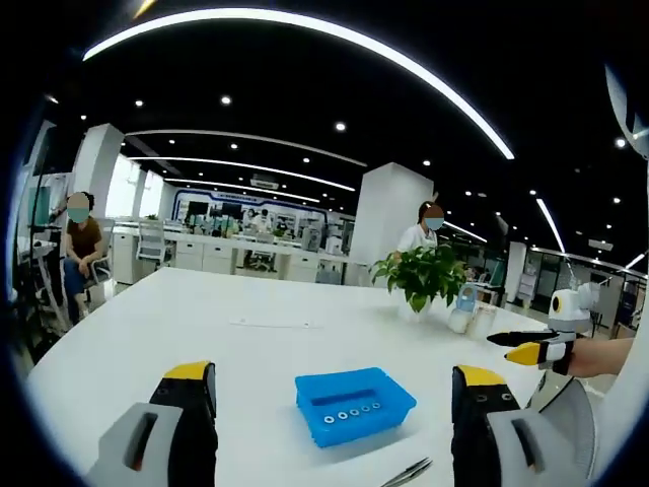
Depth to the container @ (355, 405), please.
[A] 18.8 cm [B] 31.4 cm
B
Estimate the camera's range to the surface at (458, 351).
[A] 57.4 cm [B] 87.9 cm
A
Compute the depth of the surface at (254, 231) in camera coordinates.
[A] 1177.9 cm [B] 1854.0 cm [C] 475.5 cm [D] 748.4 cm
C
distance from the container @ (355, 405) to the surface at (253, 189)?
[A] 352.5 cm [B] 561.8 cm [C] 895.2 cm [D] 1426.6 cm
B
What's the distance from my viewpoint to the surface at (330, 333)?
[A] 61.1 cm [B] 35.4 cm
A
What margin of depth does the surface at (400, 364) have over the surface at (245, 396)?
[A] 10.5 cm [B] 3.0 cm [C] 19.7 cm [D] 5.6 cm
C
